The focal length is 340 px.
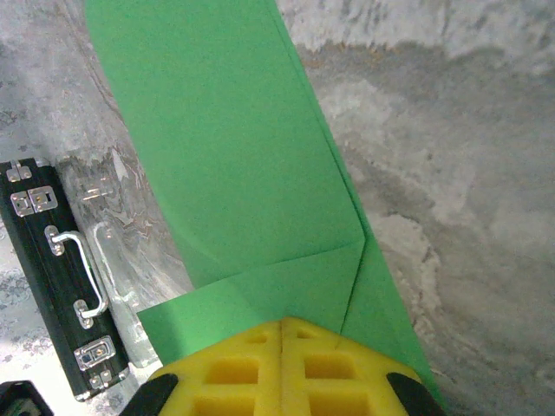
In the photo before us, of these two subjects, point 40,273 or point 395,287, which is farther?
point 40,273

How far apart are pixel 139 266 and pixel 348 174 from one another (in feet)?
0.637

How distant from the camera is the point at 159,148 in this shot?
0.429ft

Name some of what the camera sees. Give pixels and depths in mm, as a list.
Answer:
- glossy marble-look tabletop (460, 182): 47 mm
- black case (39, 238): 388 mm

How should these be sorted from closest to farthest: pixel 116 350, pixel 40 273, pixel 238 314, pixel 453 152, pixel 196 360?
1. pixel 453 152
2. pixel 196 360
3. pixel 238 314
4. pixel 40 273
5. pixel 116 350

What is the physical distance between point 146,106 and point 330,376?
112mm

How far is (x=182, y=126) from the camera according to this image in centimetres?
11.0

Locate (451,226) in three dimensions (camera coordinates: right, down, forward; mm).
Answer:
(26, 3, 50)

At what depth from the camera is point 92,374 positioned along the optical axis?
0.403 metres

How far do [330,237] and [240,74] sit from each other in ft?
0.140

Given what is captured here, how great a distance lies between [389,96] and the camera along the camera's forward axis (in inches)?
2.01

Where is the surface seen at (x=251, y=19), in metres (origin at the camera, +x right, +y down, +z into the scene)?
(-0.006, -0.039, 0.070)

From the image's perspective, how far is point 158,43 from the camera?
0.345ft

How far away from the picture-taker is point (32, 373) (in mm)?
598

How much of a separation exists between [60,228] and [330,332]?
1.384 ft

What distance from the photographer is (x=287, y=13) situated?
0.061 m

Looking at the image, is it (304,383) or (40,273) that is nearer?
(304,383)

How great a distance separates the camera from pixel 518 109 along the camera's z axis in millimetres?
39
